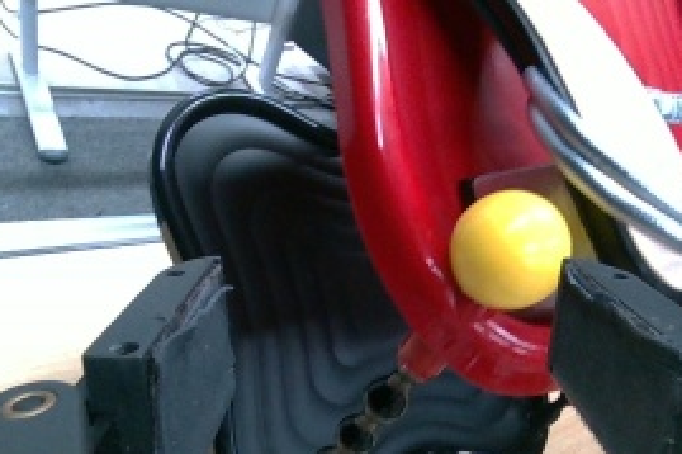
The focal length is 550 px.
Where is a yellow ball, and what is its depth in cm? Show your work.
Position in the image: (513, 232)
Edges: (450, 249), (569, 249)
Span in pixels = 569 - 450 = 119 px
Real span: about 3.0 cm
Depth = focal length * real span / span in pixels = 550 * 3.0 / 119 = 13.9 cm
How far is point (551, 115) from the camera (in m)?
0.129
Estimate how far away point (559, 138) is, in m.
0.127
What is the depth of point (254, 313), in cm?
34.2
